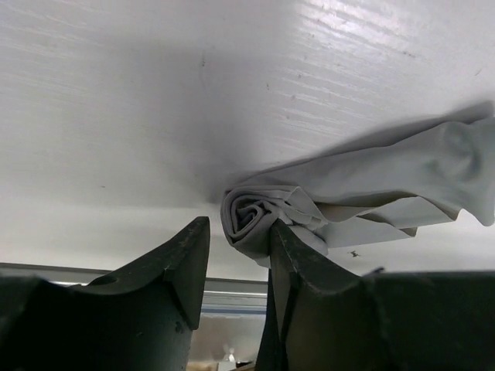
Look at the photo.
quick check: the grey underwear at [387, 173] left or right of the tool tip
right
In which direction and by how much should the end effector translate sideways to align with the tight roll at [251, 216]? In inches, please. Positive means left.
-0.3
I'd like the distance from the camera to the grey underwear at [387, 173]. In inches, please.
5.2
The tight roll at [251, 216] is how far from the camera? In inches, please.
5.7
